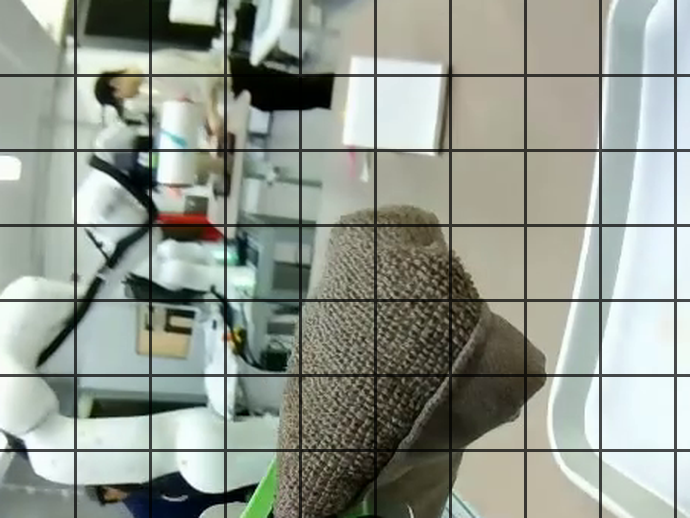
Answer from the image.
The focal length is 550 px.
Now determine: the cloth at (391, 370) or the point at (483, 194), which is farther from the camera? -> point at (483, 194)
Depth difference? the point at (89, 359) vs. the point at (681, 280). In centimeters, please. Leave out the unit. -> 471.7
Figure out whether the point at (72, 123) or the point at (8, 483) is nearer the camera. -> point at (8, 483)
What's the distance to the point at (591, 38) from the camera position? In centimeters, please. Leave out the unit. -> 39.6
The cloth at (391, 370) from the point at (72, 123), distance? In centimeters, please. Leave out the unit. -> 605.7
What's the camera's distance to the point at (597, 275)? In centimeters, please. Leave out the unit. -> 35.8
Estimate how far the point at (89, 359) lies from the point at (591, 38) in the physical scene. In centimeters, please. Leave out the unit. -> 547.9
